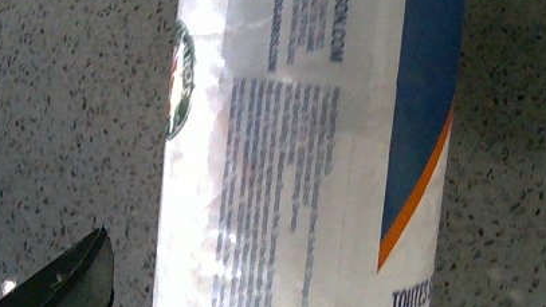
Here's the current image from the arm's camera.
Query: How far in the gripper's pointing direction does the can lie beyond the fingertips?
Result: 2.0 cm.
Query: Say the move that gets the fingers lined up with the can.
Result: Left by 0.2 cm, up by 1.2 cm.
